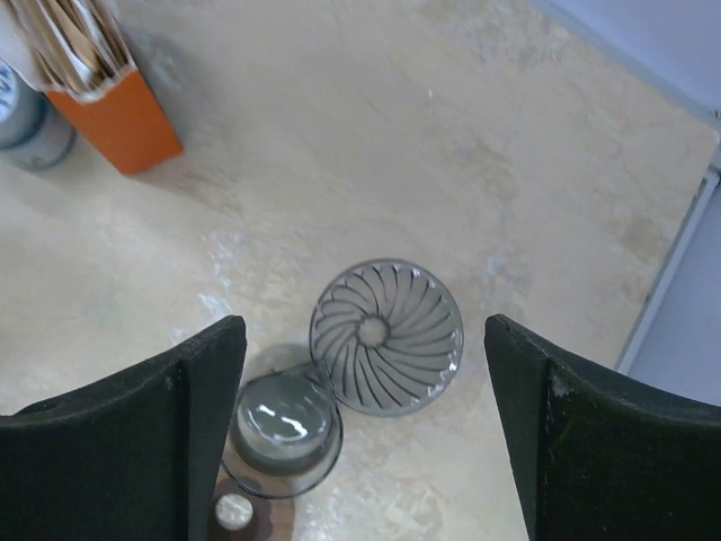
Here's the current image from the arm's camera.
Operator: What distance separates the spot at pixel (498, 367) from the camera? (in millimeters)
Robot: Around 135 mm.
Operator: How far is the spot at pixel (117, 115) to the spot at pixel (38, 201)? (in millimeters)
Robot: Roughly 140 mm.
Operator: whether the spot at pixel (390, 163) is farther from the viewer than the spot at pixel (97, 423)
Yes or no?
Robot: yes
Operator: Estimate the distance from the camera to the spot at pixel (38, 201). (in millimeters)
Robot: 366 mm from the camera.
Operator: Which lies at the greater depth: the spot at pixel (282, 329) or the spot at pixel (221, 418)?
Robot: The spot at pixel (282, 329) is the farther one.
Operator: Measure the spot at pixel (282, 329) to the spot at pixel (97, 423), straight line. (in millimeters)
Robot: Roughly 317 mm.
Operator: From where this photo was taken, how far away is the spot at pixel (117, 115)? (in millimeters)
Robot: Depth: 290 mm.
